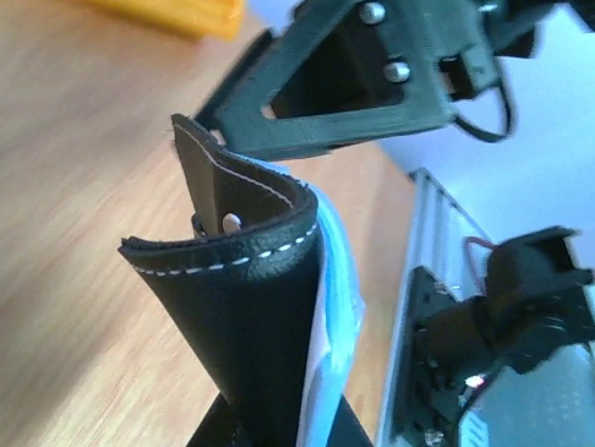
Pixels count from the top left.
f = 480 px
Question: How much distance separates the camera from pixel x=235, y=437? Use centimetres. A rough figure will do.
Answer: 7 centimetres

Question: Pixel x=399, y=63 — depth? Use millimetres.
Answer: 165 millimetres

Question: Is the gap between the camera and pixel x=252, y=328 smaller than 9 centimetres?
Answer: yes

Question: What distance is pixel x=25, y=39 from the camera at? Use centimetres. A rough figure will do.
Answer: 31 centimetres

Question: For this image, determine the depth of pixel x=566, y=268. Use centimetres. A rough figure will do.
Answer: 35 centimetres

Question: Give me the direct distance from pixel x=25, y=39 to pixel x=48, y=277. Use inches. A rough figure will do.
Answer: 7 inches

